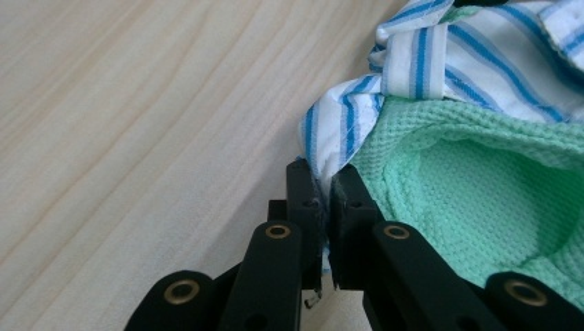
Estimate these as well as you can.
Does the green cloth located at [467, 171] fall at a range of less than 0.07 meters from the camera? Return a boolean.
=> false
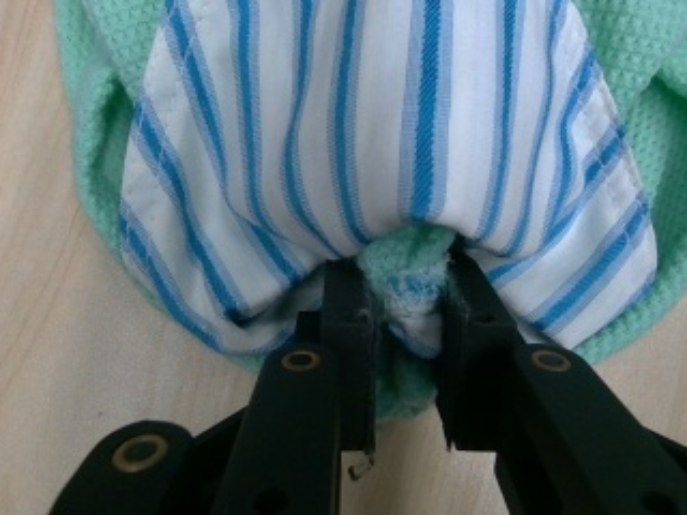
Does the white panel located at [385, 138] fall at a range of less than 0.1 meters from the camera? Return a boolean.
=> true
